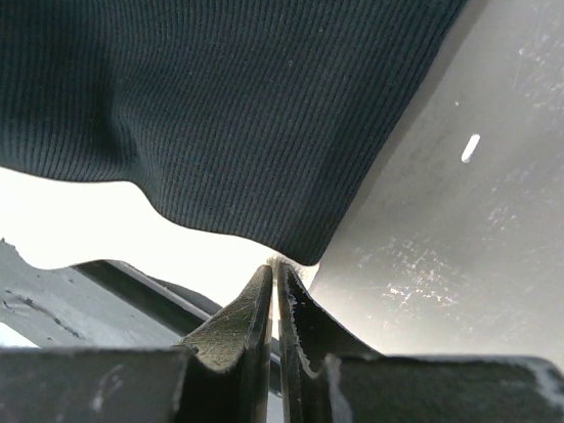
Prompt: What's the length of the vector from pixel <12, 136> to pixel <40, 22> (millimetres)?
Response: 35 millimetres

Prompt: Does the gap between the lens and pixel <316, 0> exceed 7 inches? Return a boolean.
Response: false

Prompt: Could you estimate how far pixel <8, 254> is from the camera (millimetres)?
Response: 242 millimetres

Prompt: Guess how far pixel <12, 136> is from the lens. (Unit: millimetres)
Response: 118 millimetres

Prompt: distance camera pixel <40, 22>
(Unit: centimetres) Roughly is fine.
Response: 12 centimetres

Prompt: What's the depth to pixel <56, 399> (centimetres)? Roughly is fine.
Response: 3 centimetres

